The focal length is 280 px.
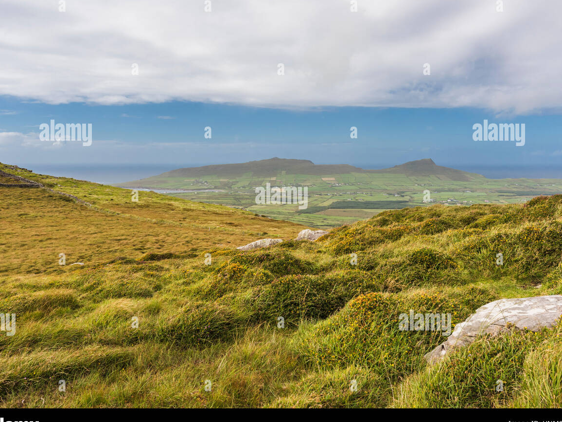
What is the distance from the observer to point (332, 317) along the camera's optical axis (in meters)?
6.14

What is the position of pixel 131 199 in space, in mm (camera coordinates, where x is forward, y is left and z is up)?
(71255, 37694, 2805)

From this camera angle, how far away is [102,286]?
10488mm

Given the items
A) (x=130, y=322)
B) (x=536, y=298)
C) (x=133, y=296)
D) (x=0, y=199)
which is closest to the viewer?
(x=536, y=298)

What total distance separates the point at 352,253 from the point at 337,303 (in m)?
5.17

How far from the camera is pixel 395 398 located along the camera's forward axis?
388cm

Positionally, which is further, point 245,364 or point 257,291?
point 257,291

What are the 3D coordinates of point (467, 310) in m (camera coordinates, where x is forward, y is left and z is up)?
(6.12, -4.12, -2.21)

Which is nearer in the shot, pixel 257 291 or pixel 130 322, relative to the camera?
pixel 130 322

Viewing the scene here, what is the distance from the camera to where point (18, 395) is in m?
4.11

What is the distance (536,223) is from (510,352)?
996cm

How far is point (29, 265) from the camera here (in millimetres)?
23745

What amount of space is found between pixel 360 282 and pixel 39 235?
135 ft

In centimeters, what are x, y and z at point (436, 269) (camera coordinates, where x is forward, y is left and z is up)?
(915, -512, -195)

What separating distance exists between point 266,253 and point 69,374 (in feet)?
26.3

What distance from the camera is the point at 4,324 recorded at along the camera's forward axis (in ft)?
21.6

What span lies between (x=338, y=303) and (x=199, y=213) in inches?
2350

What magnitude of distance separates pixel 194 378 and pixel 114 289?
735cm

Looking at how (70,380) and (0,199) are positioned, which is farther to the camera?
(0,199)

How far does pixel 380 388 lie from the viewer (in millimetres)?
4042

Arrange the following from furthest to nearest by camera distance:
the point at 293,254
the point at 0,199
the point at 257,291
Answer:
the point at 0,199, the point at 293,254, the point at 257,291

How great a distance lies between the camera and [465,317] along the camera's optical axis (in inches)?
234

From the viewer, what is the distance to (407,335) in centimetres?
529
